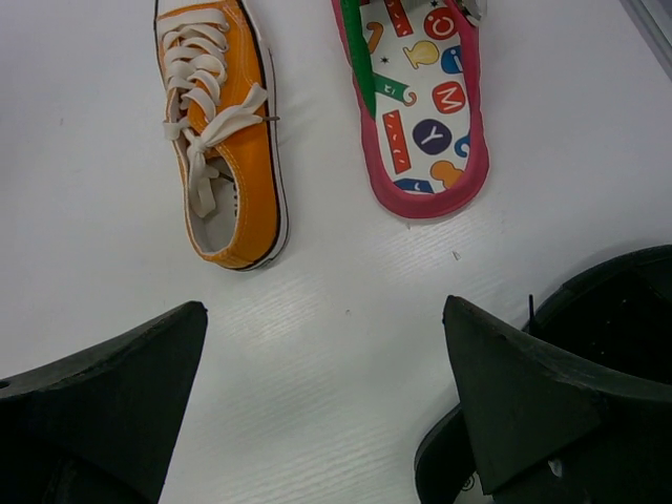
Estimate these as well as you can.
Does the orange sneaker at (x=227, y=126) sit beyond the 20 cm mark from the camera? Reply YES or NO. YES
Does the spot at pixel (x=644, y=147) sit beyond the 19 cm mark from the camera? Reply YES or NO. YES
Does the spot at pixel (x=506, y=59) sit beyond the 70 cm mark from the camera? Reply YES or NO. NO
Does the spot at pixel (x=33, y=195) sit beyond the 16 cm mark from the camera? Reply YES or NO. YES
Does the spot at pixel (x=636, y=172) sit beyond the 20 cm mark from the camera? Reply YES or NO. YES
